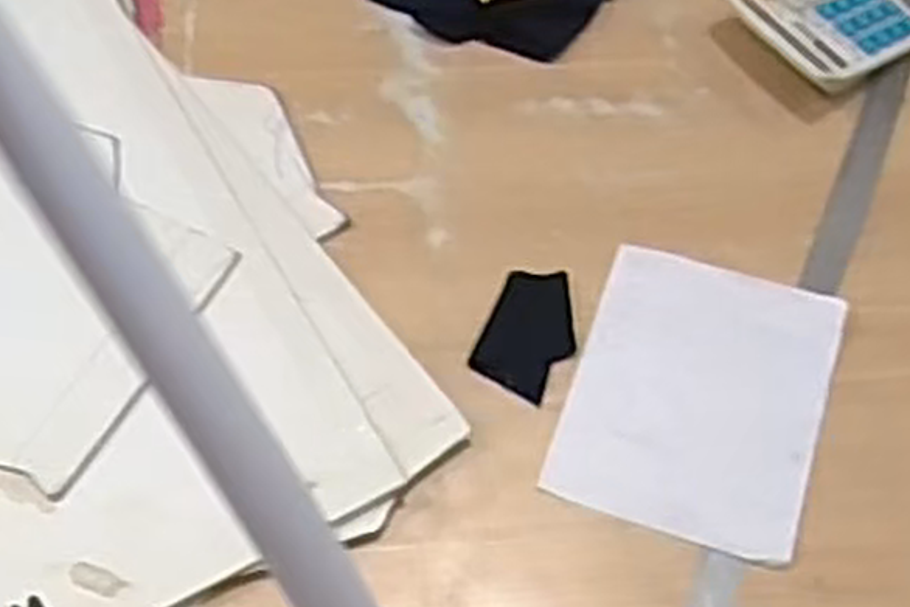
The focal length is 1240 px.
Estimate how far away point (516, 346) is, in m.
0.85
